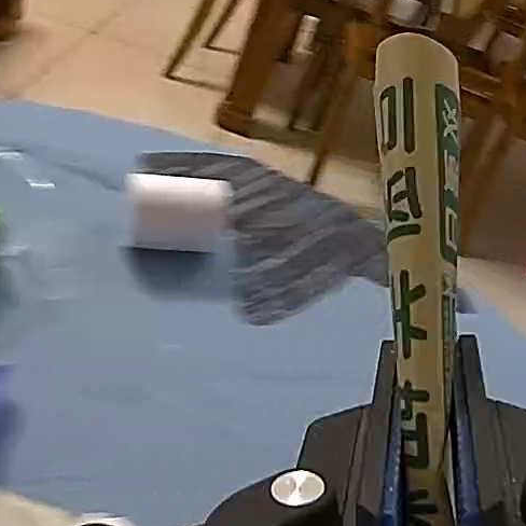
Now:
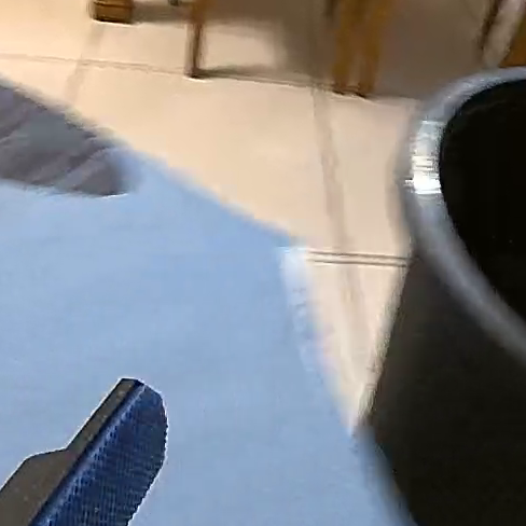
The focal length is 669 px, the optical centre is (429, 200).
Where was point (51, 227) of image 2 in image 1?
hidden
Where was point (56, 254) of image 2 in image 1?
hidden
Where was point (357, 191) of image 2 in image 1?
hidden
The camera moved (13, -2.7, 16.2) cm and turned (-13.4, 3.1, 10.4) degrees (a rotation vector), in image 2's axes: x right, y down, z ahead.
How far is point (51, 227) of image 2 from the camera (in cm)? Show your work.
In image 1: hidden, so can't triangulate
Estimated depth ~ 22.6 cm
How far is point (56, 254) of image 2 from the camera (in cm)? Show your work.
In image 1: hidden, so can't triangulate
Estimated depth ~ 21.7 cm
